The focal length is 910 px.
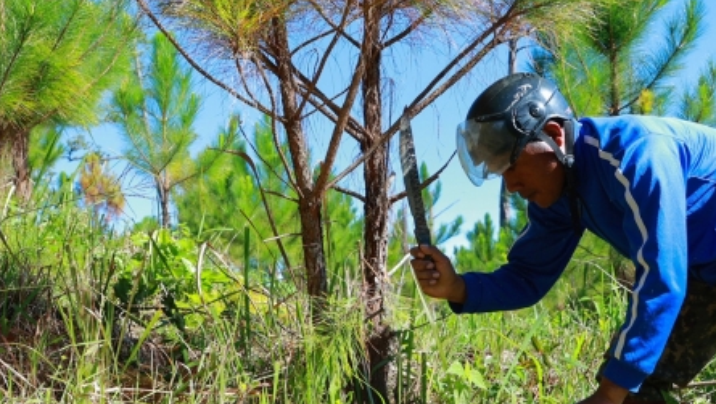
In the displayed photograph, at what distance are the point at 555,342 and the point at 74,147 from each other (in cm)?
835

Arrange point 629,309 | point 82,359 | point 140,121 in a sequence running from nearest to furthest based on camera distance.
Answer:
point 629,309
point 82,359
point 140,121

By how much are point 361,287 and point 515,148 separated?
0.80 meters

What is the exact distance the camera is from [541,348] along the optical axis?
11.4 feet

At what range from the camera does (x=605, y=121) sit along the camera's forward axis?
2.47 meters

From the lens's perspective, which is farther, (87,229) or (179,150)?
(179,150)

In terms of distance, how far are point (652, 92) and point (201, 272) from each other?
4733 mm

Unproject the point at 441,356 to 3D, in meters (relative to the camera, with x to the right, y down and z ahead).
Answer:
(0.28, 0.52, 3.06)

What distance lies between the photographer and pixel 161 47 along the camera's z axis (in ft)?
30.9

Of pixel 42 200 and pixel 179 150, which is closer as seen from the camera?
pixel 42 200

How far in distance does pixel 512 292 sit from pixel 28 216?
7.37 feet

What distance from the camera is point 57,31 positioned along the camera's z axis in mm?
5630

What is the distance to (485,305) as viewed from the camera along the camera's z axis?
2686 millimetres

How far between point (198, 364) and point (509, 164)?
1.19m

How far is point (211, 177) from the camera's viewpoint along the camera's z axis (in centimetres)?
1040

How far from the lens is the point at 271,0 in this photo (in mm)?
2751

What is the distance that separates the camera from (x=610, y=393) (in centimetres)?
211

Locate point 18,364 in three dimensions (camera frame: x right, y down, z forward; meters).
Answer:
(-1.05, 0.50, 2.87)

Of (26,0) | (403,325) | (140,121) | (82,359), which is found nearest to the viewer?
(82,359)

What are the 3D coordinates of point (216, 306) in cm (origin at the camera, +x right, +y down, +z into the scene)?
(-51, 38, 332)

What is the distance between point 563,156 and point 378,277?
79 cm

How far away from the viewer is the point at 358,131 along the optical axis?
315cm

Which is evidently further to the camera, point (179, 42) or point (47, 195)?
point (47, 195)
